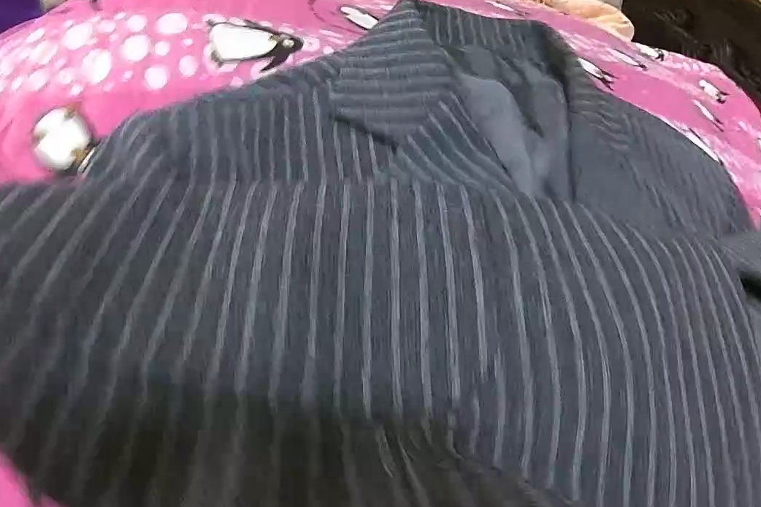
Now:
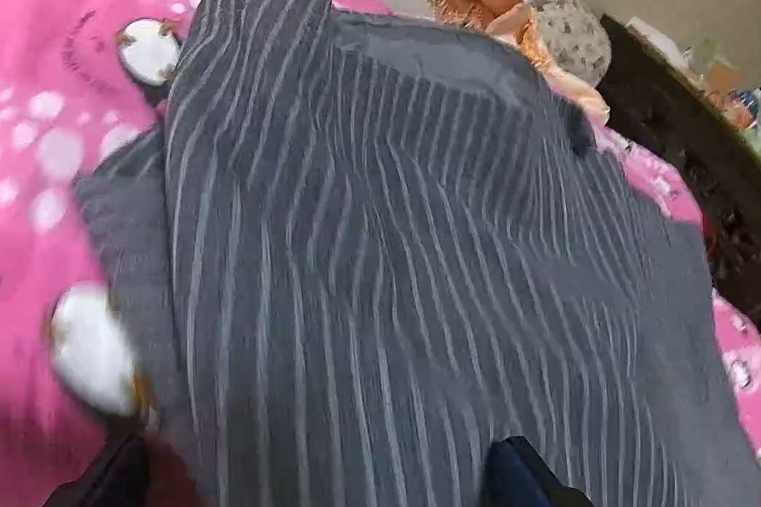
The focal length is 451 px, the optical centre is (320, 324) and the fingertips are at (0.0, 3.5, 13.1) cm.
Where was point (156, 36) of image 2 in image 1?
[62, 122]
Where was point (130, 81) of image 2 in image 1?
[44, 171]
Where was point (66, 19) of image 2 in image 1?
out of view
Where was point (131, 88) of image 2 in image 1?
[45, 176]
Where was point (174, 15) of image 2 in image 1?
[73, 98]
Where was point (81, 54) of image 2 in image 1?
[5, 162]
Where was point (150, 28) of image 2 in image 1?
[57, 116]
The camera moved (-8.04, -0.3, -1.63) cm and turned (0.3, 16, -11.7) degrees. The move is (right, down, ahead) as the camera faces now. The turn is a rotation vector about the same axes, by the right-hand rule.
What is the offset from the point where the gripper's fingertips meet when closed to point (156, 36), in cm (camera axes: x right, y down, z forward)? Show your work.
Same point in image 1: (62, 122)
Lens distortion: too large to triangulate
Depth ≈ 16.0 cm
Right of the camera ≈ -7.2 cm
Down from the camera ≈ -12.7 cm
From the fingertips = (right, down, depth) - fingertips = (-7.2, -12.7, 16.0) - (0.0, 3.5, 13.1) = (-7.2, -16.2, 2.9) cm
If I closed now, would that point be between the fingertips? no
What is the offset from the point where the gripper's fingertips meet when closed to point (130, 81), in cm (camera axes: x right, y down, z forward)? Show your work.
Same point in image 1: (44, 171)
Lens distortion: too large to triangulate
Depth ≈ 15.1 cm
Right of the camera ≈ -7.7 cm
Down from the camera ≈ -9.8 cm
From the fingertips = (right, down, depth) - fingertips = (-7.7, -9.8, 15.1) - (0.0, 3.5, 13.1) = (-7.7, -13.3, 2.0) cm
If I closed now, would that point be between the fingertips? no
